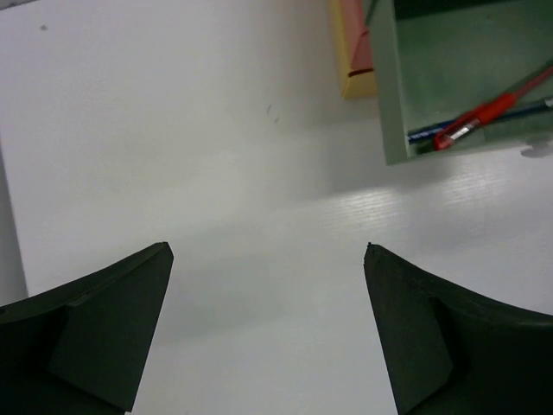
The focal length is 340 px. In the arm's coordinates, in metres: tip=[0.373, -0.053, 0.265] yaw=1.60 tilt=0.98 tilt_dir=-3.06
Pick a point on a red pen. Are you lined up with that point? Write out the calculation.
Red pen: pixel (486, 112)
Where the gripper would land if it went straight down: (290, 246)
Gap right in the picture ≈ 0.144 m
Gap up in the picture ≈ 0.091 m
Picture right, in the arm's axes = (cos(yaw), sin(yaw)) = (cos(1.60), sin(1.60)) = (-0.029, 1.000)
Picture up, in the arm's axes = (-sin(yaw), cos(yaw)) = (-1.000, -0.029)
Move = gap right × picture right + gap up × picture up = 0.144 × (-0.029, 1.000) + 0.091 × (-1.000, -0.029) = (-0.095, 0.141) m
Target = tip + move = (0.373, -0.053) + (-0.095, 0.141) = (0.278, 0.088) m
Distance to move = √((-0.095)² + 0.141²) = 0.170 m
Lined up (within 0.02 m)? 0.170 ≥ 0.02, so no
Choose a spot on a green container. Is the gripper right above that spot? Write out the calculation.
Green container: pixel (446, 58)
Where the gripper would land if it went straight down: (290, 246)
Gap right in the picture ≈ 0.124 m
Gap up in the picture ≈ 0.137 m
Picture right, in the arm's axes = (cos(yaw), sin(yaw)) = (cos(1.60), sin(1.60)) = (-0.029, 1.000)
Picture up, in the arm's axes = (-sin(yaw), cos(yaw)) = (-1.000, -0.029)
Move = gap right × picture right + gap up × picture up = 0.124 × (-0.029, 1.000) + 0.137 × (-1.000, -0.029) = (-0.141, 0.120) m
Target = tip + move = (0.373, -0.053) + (-0.141, 0.120) = (0.232, 0.067) m
Distance to move = √((-0.141)² + 0.120²) = 0.185 m
Lined up (within 0.02 m)? 0.185 ≥ 0.02, so no
